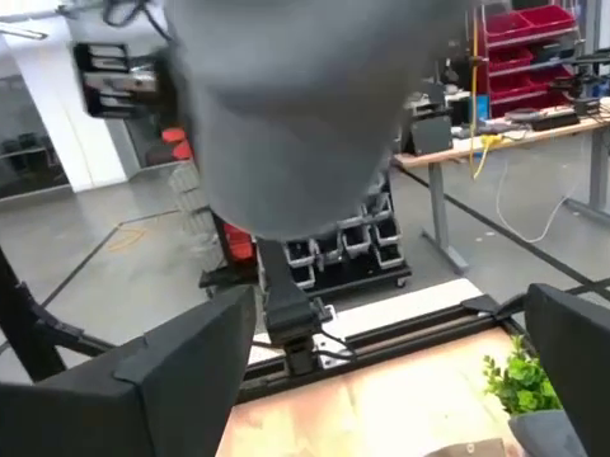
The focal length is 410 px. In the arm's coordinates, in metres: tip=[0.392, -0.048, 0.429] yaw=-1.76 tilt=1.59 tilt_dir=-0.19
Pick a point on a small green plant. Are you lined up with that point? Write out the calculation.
Small green plant: at (519, 381)
Going straight down, the gripper lands: below the picture
Offset right in the picture ≈ 0.121 m
Offset up in the picture ≈ 0.265 m
Picture right, in the arm's axes = (cos(yaw), sin(yaw)) = (cos(-1.76), sin(-1.76)) = (-0.188, -0.982)
Picture up, in the arm's axes = (-sin(yaw), cos(yaw)) = (0.982, -0.188)
Move = offset right × picture right + offset up × picture up = 0.121 × (-0.188, -0.982) + 0.265 × (0.982, -0.188) = (0.237, -0.169) m
Goal = tip + move = (0.392, -0.048) + (0.237, -0.169) = (0.629, -0.217) m
Distance to move = √(0.237² + (-0.169)²) = 0.291 m
Lined up (within 0.02 m)? 0.291 ≥ 0.02, so no
